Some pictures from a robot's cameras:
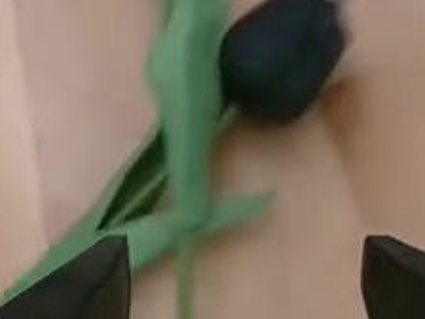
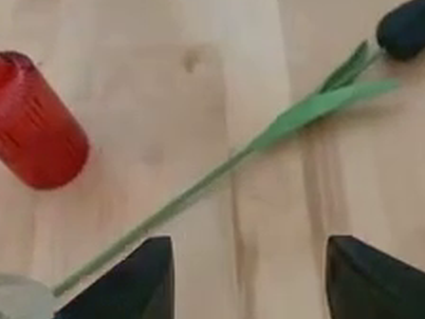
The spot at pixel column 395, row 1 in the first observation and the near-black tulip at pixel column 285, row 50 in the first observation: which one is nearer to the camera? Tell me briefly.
The near-black tulip at pixel column 285, row 50 in the first observation is in front.
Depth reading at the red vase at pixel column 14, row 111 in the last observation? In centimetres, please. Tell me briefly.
37.6 cm, roughly.
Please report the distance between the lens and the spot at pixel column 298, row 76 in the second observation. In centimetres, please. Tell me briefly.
Looks like 44.3 cm.
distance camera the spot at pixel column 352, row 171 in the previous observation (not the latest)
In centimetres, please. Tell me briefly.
Somewhere near 19.0 cm.
